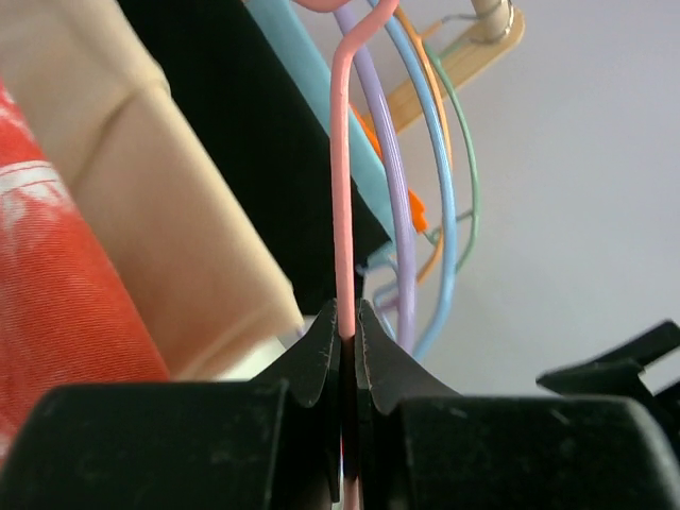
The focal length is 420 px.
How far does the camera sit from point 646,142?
546 millimetres

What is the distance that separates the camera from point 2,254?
0.13 m

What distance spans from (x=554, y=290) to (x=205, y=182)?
583mm

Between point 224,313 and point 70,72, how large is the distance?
5.91 inches

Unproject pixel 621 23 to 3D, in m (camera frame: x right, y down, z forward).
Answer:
(0.346, -0.291, 0.515)

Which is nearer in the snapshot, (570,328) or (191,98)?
(191,98)

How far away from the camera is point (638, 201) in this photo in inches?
22.35

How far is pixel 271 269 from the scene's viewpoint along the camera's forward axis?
21.7cm

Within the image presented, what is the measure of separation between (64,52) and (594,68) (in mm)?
586

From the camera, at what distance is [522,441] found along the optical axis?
0.03 metres

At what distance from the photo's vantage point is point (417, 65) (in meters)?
0.26

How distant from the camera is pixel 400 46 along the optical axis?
0.26 metres

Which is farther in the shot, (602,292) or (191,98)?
(602,292)

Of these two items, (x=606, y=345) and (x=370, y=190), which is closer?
(x=370, y=190)

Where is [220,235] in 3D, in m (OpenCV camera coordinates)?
(-0.065, -0.011, 0.216)

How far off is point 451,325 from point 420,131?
0.33 metres

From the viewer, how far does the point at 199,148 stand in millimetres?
221
